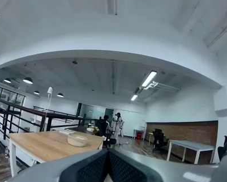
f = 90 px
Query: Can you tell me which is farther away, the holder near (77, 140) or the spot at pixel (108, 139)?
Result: The spot at pixel (108, 139).
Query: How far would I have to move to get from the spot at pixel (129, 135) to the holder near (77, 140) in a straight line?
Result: It's about 5.72 metres.
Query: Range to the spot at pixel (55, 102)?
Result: Roughly 5.40 metres from the viewpoint.
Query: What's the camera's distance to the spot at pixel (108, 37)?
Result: Roughly 1.46 metres.
